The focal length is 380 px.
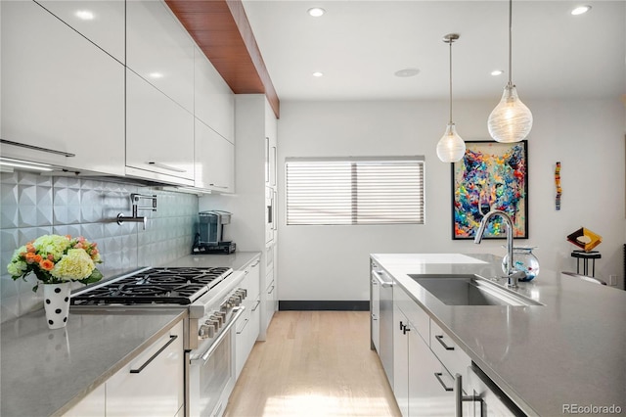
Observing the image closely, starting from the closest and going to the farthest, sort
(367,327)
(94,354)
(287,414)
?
(94,354)
(287,414)
(367,327)

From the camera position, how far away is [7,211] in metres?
1.38

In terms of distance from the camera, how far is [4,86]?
1.01 m

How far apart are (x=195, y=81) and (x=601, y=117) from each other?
4897 mm

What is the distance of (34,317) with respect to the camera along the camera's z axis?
1412mm

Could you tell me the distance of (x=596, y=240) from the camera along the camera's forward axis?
4551 millimetres

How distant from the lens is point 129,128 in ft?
5.40

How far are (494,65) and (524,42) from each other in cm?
48

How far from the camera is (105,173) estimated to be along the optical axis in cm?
149

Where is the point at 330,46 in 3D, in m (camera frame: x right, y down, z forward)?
(0.14, -1.33, 3.16)

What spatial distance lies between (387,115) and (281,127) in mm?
1342

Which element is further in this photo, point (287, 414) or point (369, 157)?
point (369, 157)

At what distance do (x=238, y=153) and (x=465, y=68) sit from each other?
2346mm

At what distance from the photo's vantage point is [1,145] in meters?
0.98

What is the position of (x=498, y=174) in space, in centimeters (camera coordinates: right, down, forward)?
(229, -42, 473)

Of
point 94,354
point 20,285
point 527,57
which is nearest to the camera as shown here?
point 94,354

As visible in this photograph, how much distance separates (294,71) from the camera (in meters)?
3.75

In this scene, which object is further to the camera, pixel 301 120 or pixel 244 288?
pixel 301 120

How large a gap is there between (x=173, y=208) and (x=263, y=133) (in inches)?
47.2

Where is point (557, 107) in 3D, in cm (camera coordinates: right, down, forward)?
(303, -126, 475)

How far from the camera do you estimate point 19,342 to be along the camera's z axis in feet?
3.83

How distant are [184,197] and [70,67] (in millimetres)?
2113

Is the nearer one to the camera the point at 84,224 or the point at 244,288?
the point at 84,224
